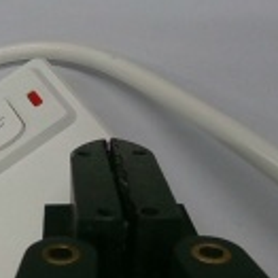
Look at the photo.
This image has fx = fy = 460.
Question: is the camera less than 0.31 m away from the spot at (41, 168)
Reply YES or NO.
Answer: YES

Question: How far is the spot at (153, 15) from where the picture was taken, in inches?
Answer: 7.3 in

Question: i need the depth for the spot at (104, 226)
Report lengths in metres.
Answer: 0.077 m

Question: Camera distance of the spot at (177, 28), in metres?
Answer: 0.180 m

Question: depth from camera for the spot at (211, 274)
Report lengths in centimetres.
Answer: 6.8 cm

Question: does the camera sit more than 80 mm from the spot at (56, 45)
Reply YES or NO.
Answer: YES

